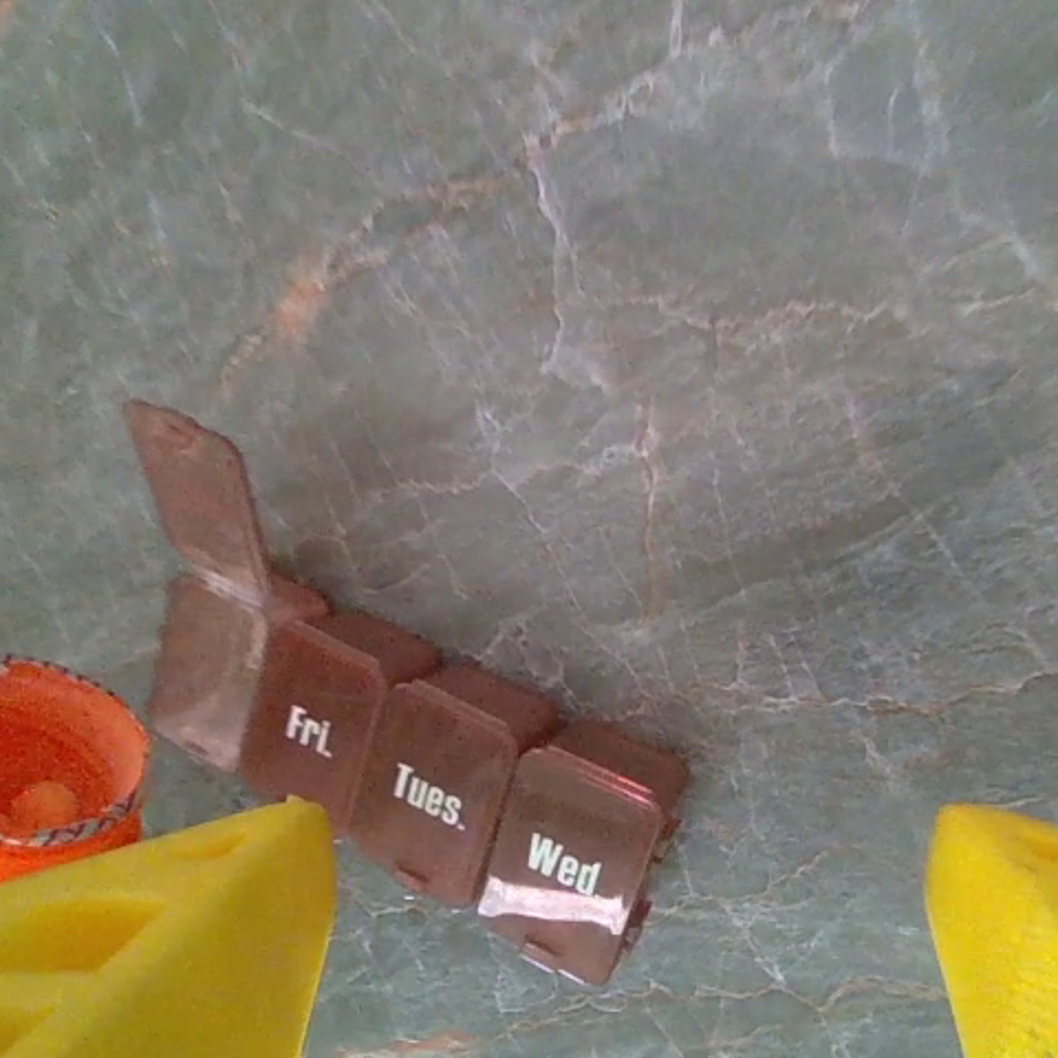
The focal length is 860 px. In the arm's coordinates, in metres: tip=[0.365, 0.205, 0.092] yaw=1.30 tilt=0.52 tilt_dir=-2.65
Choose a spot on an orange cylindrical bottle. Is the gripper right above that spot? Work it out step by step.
Orange cylindrical bottle: at (29, 754)
Going straight down, the gripper lands at: (772, 682)
Gap right in the image ≈ -0.103 m
Gap up in the image ≈ -0.006 m
Image right, in the arm's axes = (cos(yaw), sin(yaw)) = (cos(1.30), sin(1.30)) = (0.267, 0.964)
Image up, in the arm's axes = (-sin(yaw), cos(yaw)) = (-0.964, 0.267)
Move = gap right × image right + gap up × image up = -0.103 × (0.267, 0.964) + (-0.006) × (-0.964, 0.267) = (-0.022, -0.101) m
New position = tip + move = (0.365, 0.205) + (-0.022, -0.101) = (0.343, 0.104) m
Length of the move = √((-0.022)² + (-0.101)²) = 0.103 m
Lined up (within 0.02 m)? 0.103 ≥ 0.02, so no
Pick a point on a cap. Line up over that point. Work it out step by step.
Cap: at (587, 825)
Going straight down, the gripper lands at: (772, 682)
Gap right in the image ≈ -0.027 m
Gap up in the image ≈ -0.022 m
Image right, in the arm's axes = (cos(yaw), sin(yaw)) = (cos(1.30), sin(1.30)) = (0.267, 0.964)
Image up, in the arm's axes = (-sin(yaw), cos(yaw)) = (-0.964, 0.267)
Move = gap right × image right + gap up × image up = -0.027 × (0.267, 0.964) + (-0.022) × (-0.964, 0.267) = (0.014, -0.032) m
New position = tip + move = (0.365, 0.205) + (0.014, -0.032) = (0.379, 0.173) m
Length of the move = √(0.014² + (-0.032)²) = 0.035 m
Lined up before moving (within 0.02 m)? 0.035 ≥ 0.02, so no
